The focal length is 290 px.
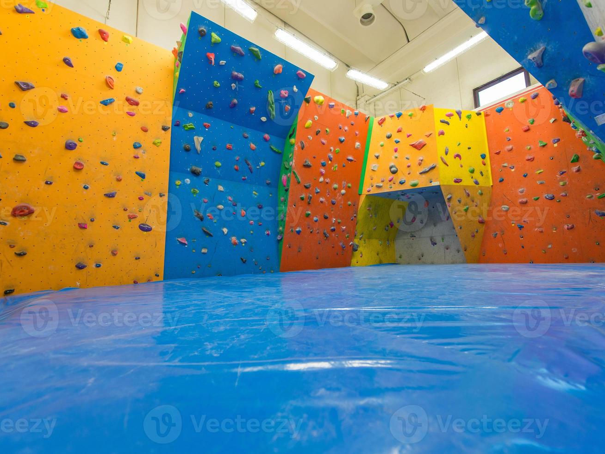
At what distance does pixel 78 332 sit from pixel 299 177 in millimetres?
3812

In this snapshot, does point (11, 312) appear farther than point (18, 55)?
No

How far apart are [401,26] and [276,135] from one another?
5429 millimetres

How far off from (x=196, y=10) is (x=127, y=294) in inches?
262

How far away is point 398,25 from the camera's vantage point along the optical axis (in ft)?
23.9

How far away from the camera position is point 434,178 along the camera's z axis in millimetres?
5060

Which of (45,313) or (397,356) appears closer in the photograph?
(397,356)

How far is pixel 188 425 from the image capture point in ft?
1.68

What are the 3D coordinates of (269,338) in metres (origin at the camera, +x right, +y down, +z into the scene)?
(-0.10, 0.35, 0.92)

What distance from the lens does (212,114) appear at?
13.0 ft

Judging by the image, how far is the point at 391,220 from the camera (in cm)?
659

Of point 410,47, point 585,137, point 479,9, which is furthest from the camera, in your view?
point 410,47

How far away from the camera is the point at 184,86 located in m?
3.63

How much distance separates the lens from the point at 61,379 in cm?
70

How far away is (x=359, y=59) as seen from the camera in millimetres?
8330

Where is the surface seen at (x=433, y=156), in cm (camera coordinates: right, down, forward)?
(233, -125, 511)

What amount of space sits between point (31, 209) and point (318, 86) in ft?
24.5

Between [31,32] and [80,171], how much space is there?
1.31m

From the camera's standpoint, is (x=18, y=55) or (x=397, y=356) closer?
(x=397, y=356)

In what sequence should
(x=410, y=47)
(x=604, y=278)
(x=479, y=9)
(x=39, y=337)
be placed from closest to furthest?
(x=39, y=337), (x=479, y=9), (x=604, y=278), (x=410, y=47)

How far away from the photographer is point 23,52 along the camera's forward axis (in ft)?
9.32

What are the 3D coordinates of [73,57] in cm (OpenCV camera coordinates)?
(-229, -171, 308)

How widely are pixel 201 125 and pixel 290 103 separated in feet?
4.34
